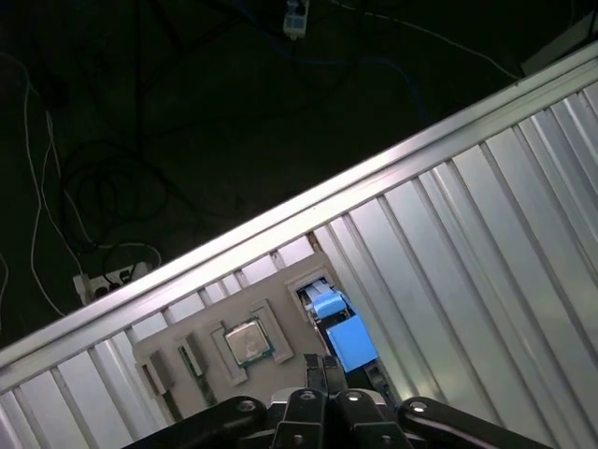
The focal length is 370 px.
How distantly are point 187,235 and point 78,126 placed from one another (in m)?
0.501

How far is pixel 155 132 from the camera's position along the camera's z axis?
1.186 meters

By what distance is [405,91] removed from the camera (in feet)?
4.012

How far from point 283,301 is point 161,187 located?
95.4 cm

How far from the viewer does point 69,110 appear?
118.4cm

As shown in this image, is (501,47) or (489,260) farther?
(501,47)

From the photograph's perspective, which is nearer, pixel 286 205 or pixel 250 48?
pixel 286 205

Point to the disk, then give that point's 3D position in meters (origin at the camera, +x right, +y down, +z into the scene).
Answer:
(353, 341), at (0.030, 0.062, 0.205)

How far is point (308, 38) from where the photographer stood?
121.2 centimetres

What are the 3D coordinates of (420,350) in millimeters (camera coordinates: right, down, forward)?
(121, 120, 366)

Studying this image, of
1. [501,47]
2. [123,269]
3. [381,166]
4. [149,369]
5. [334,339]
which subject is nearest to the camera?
[334,339]

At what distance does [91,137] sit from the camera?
3.883ft

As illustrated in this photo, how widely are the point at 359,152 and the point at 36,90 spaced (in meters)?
1.064

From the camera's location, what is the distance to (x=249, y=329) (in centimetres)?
34.1

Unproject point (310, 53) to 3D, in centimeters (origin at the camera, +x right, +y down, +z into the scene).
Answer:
(3.8, -57.8, 121.1)

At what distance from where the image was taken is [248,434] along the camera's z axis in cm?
10.1

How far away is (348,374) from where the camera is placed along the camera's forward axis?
0.207 m

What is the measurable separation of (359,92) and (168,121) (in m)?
0.628
